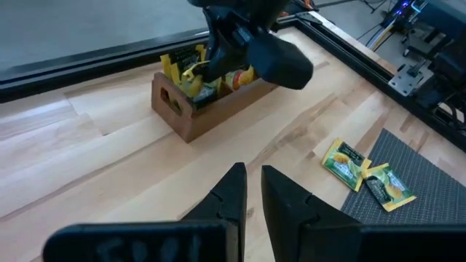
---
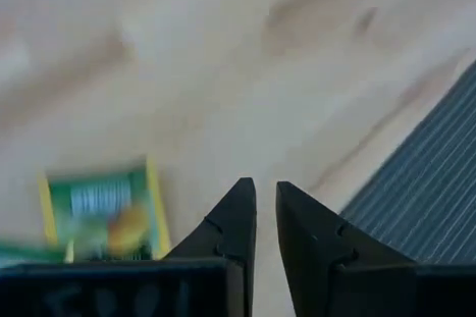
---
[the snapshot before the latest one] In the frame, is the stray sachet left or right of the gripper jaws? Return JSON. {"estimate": "right"}
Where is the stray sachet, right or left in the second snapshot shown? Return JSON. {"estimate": "left"}
